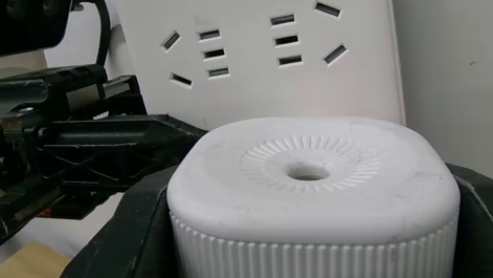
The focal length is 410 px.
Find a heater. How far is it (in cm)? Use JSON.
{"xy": [313, 236], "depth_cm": 6.3}
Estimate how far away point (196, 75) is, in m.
0.132
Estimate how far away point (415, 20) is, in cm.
15.3
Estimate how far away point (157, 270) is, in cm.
7.0
